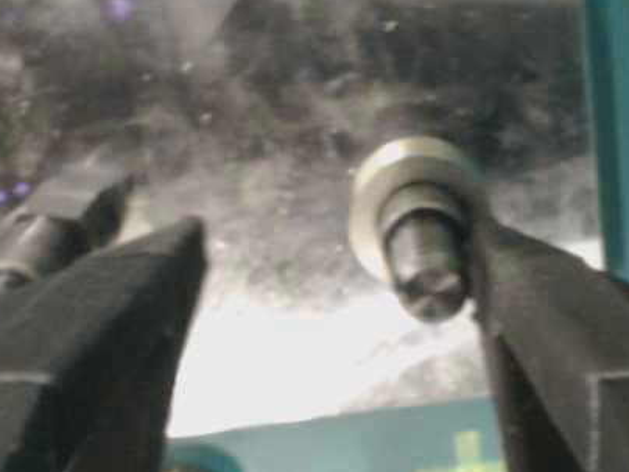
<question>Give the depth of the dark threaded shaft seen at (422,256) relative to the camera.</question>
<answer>15.1 cm</answer>
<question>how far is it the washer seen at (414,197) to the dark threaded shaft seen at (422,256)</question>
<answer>1.9 cm</answer>
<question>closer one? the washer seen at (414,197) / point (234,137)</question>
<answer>the washer seen at (414,197)</answer>
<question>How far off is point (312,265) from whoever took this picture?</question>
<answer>20.8 cm</answer>
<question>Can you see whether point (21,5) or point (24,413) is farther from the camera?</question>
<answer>point (21,5)</answer>
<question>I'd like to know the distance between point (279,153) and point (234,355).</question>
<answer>4.5 cm</answer>
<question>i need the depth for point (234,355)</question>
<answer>21.5 cm</answer>
